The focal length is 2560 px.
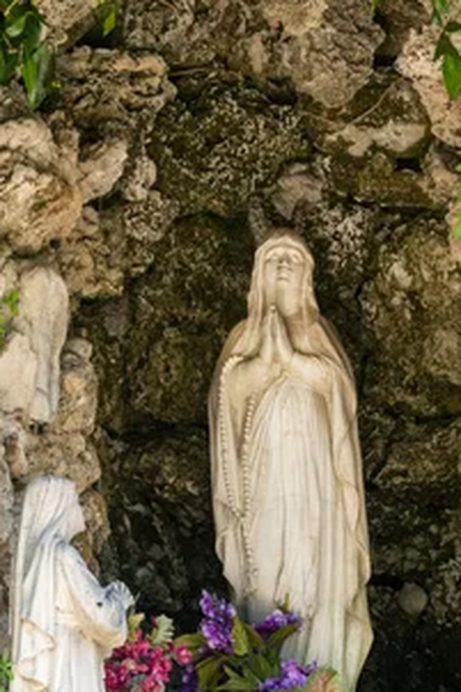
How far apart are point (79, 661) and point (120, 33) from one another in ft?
7.89

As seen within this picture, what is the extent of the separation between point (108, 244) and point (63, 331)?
0.55 m

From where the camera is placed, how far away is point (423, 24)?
854cm

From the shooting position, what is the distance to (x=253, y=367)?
902 cm

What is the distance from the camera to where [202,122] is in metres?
9.41

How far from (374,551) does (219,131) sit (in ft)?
5.50

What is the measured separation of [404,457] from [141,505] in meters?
1.00

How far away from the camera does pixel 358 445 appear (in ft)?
30.0

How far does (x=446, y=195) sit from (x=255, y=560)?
1433 millimetres

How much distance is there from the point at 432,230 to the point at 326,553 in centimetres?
127

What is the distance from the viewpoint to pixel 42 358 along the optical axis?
8.64 meters

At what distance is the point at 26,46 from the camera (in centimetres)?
781

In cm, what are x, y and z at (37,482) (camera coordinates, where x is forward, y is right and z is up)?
(797, -60, -43)

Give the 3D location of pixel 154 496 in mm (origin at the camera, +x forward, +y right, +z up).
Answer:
(9563, -283, -562)

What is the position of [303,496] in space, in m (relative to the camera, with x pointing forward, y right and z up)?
(8.96, 0.26, -0.53)

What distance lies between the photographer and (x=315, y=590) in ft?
29.2

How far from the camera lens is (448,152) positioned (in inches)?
345

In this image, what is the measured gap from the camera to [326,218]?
31.1 ft
